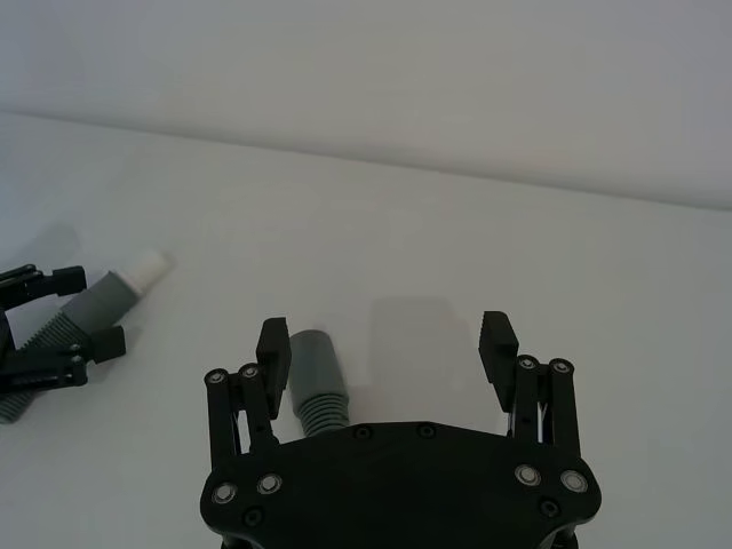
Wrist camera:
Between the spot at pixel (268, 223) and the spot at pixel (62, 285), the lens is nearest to the spot at pixel (62, 285).
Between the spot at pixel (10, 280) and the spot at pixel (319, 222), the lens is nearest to the spot at pixel (10, 280).
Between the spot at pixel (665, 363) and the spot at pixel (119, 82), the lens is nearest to the spot at pixel (665, 363).
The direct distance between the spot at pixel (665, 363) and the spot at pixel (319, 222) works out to 25.6 centimeters.
